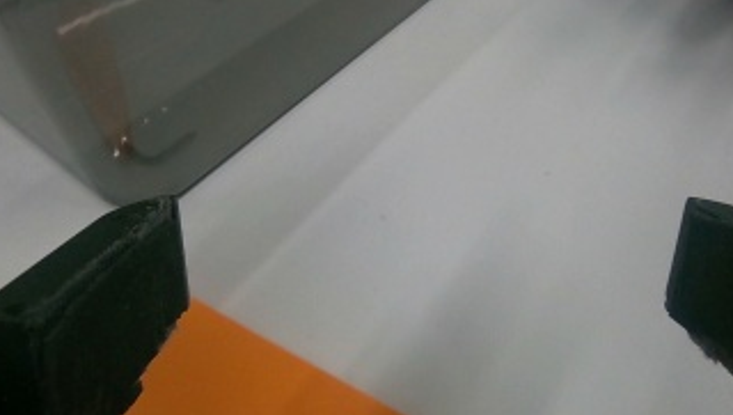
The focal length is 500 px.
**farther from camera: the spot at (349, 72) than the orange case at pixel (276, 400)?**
Yes

